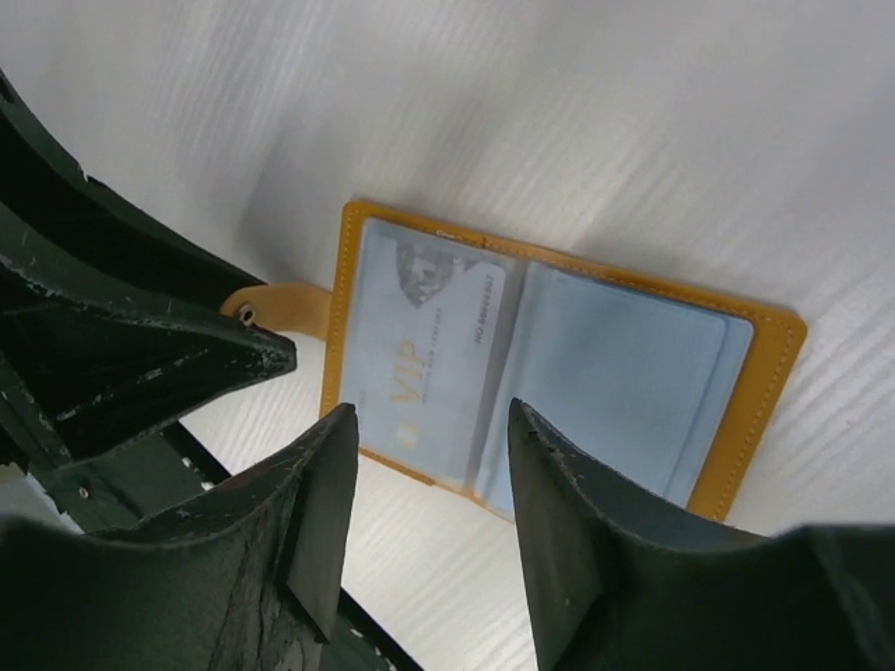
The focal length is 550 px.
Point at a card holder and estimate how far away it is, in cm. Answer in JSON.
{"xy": [660, 373], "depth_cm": 17.0}
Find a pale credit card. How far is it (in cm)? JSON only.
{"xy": [427, 297], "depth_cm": 19.8}
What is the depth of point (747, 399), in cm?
16.3
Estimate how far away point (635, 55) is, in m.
0.157
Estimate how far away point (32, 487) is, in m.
0.359
